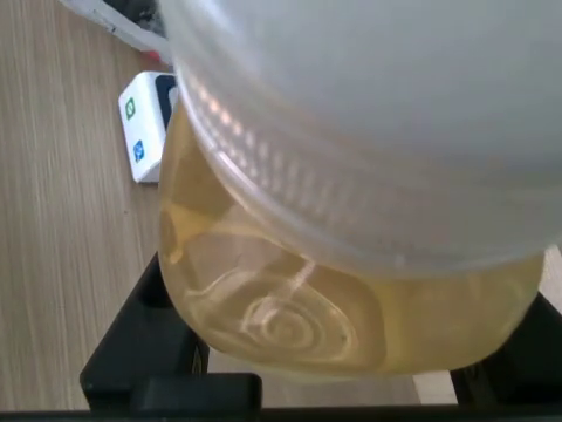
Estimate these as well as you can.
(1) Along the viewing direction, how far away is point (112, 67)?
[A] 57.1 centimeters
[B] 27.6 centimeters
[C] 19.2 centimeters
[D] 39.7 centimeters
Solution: D
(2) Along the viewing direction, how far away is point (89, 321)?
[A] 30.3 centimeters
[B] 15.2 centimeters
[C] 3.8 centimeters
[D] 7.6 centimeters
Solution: A
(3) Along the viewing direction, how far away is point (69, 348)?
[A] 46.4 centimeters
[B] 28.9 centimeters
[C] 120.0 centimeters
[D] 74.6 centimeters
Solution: B
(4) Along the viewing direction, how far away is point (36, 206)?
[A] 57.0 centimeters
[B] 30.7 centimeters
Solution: B
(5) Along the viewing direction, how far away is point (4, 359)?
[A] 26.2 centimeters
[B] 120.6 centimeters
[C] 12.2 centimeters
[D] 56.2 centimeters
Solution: A
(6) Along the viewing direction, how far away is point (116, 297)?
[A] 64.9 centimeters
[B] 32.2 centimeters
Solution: B
